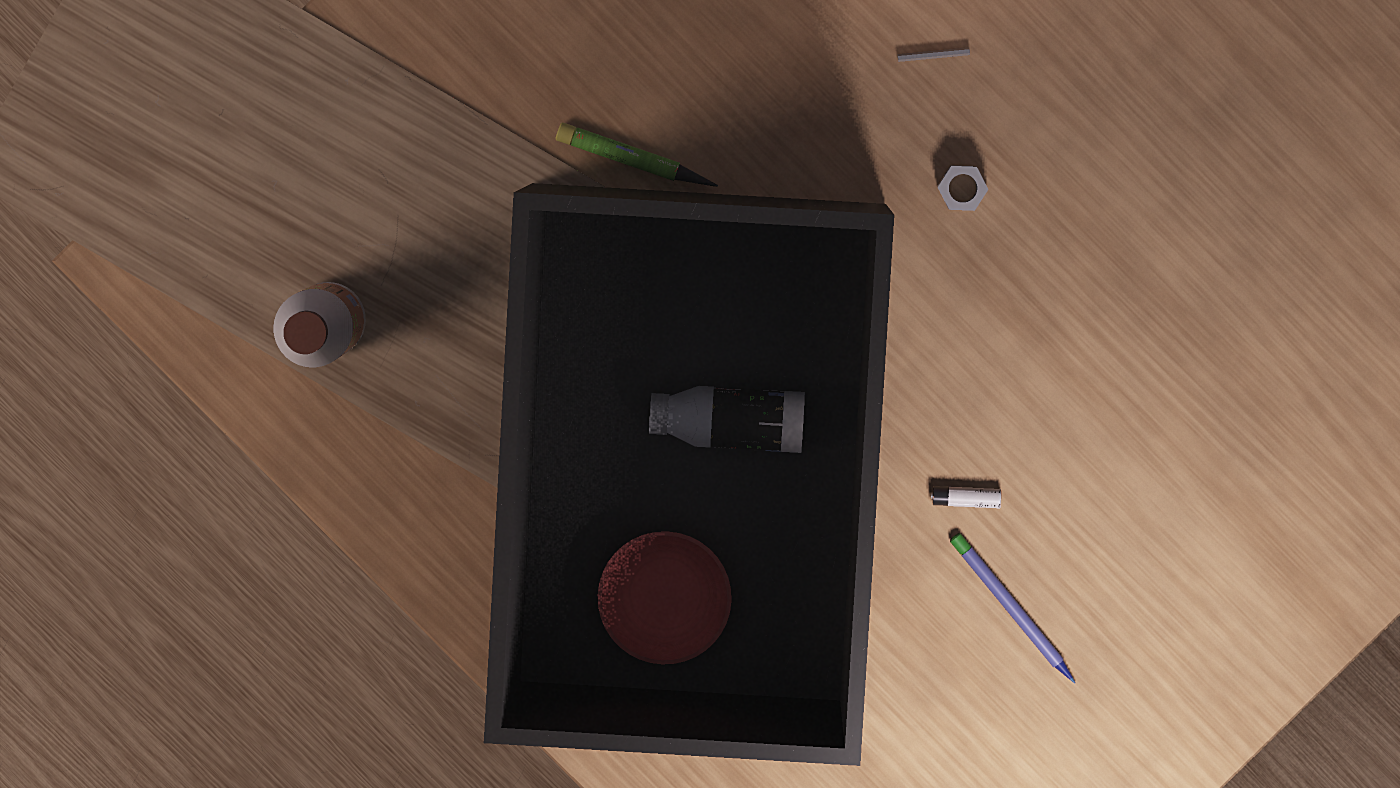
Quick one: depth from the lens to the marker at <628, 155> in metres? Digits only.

3.03

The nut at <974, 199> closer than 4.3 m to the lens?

yes

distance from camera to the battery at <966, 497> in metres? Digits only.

3.05

